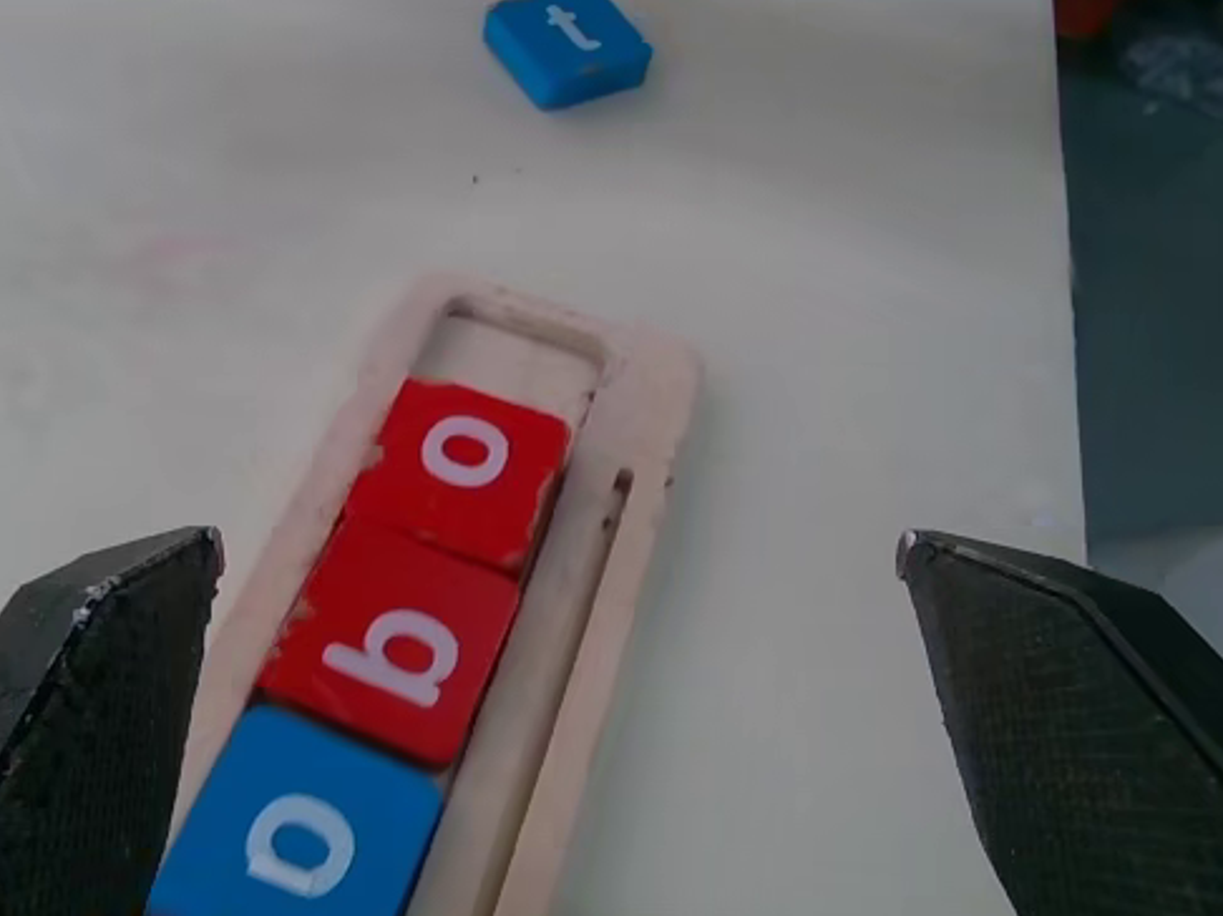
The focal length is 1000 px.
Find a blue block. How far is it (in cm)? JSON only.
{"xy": [290, 864], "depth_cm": 13.0}
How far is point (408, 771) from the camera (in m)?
0.138
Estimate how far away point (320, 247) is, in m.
0.201
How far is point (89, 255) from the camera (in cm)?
19.4
